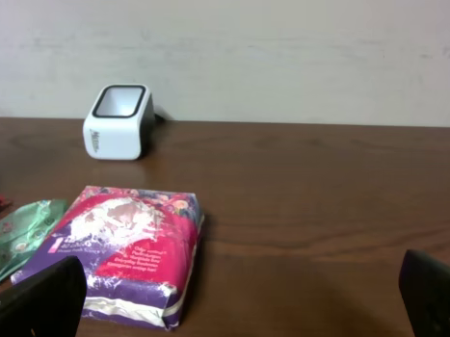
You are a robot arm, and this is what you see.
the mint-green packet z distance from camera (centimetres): 29.1
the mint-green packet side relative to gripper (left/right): left
